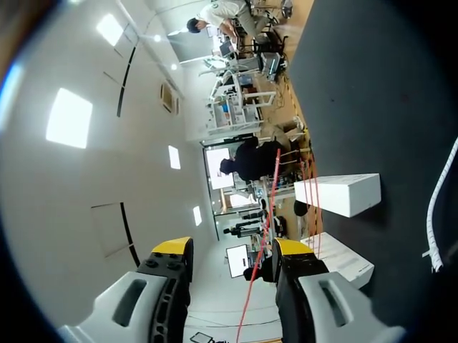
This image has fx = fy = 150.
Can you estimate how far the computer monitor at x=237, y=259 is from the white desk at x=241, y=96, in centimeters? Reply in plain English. The vector from the white desk at x=241, y=96 to the computer monitor at x=237, y=259 has a length of 303.8 centimetres.
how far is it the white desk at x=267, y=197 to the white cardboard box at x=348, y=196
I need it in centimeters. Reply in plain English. The vector from the white desk at x=267, y=197 to the white cardboard box at x=348, y=196 has a length of 173.9 centimetres.
